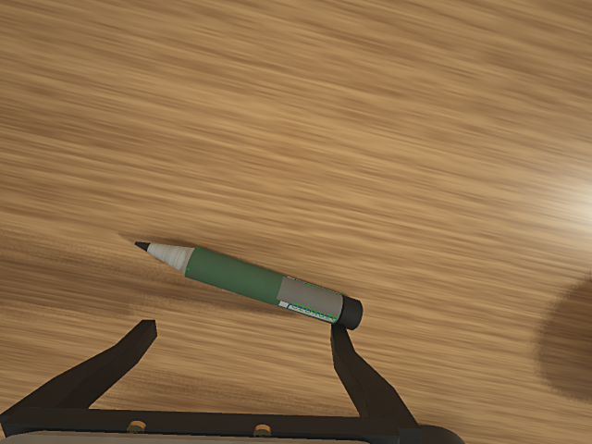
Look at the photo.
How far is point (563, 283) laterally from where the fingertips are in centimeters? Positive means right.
+15.9
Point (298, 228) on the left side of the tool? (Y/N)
N
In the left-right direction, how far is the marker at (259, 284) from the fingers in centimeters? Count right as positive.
+0.9
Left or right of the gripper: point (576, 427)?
right
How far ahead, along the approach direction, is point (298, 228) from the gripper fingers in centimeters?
1.5
